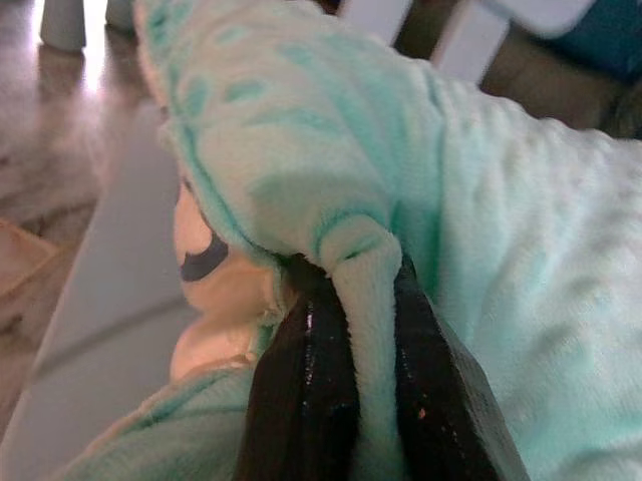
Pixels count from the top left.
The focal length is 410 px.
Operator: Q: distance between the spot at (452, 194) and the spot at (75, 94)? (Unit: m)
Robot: 0.946 meters.
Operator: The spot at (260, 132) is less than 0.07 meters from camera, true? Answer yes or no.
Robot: No.
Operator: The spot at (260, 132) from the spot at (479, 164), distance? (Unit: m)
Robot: 0.074 meters.
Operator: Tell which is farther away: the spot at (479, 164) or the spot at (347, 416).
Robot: The spot at (479, 164).
